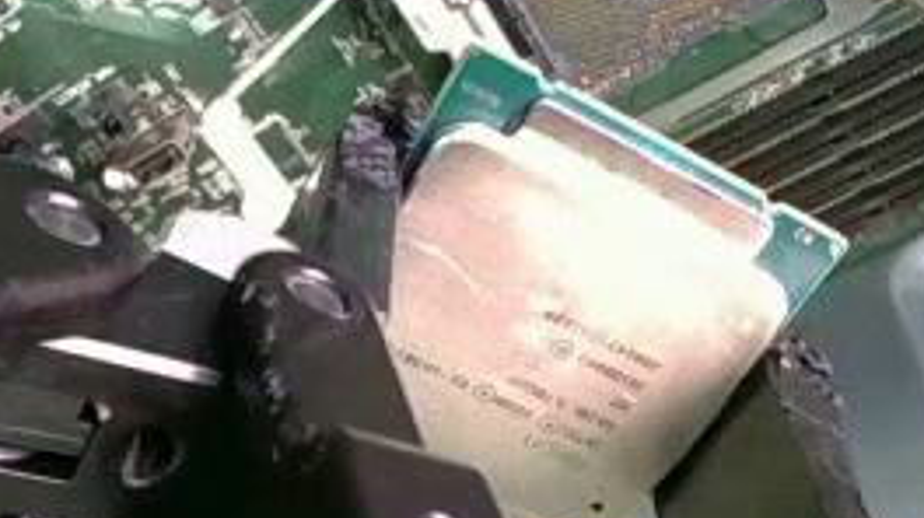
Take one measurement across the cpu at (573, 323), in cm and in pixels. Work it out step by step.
True size ≈ 4.2 cm
Opposite edges: (396, 217), (720, 412)
Size in pixels = √((720 − 396)² + (412 − 217)²) = 378 px
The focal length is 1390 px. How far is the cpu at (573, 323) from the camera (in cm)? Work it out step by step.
Depth = focal length × true size / size in pixels = 1390 × 4.2 / 378 = 15.4 cm
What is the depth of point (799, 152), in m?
0.298
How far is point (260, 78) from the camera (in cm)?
29.4
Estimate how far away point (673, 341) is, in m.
0.147
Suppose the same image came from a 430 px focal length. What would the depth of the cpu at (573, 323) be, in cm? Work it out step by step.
Depth = focal length × true size / size in pixels = 430 × 4.2 / 378 = 4.8 cm
